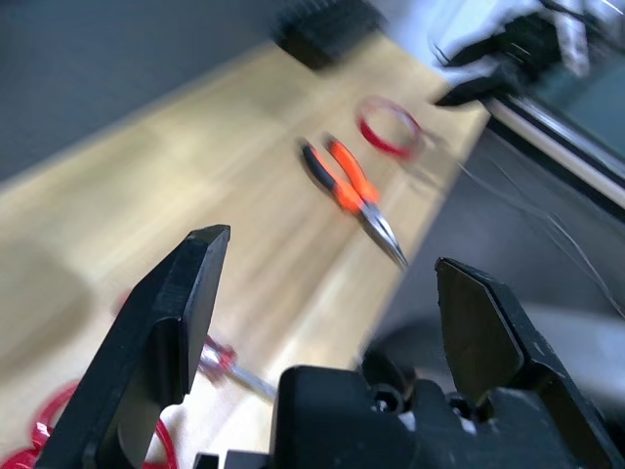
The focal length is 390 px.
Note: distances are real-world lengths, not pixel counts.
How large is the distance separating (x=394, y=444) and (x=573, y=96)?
2.241 metres

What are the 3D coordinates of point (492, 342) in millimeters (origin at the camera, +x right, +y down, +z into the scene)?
(45, 25, 93)

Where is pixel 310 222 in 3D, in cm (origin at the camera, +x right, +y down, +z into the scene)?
(0.1, -1.4, 36.3)

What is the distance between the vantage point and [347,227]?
0.373 meters

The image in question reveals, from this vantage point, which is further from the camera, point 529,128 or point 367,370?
point 529,128

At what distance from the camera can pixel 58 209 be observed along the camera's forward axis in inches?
11.74

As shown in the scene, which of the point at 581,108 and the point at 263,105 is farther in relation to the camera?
the point at 581,108

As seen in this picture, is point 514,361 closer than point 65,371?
Yes

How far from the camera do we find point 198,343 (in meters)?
0.094

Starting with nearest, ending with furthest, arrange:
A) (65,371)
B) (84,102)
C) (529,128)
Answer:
(65,371), (84,102), (529,128)

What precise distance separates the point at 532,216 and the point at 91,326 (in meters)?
1.667

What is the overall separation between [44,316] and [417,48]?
0.910m

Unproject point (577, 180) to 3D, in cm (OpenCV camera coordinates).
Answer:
(127.6, -27.2, 180.7)

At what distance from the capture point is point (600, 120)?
1793mm

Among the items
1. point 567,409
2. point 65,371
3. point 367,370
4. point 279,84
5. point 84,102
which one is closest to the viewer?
point 567,409

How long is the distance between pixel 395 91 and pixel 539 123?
1622 mm

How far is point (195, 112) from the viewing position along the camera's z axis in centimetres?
39.9

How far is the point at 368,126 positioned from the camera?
0.462 meters

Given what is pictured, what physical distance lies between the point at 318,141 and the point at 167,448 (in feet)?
1.056

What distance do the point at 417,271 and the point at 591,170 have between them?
1197 millimetres

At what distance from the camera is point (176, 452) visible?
23.3 centimetres

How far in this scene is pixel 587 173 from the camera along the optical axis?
1.782 metres

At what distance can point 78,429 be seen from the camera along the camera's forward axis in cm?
5.7
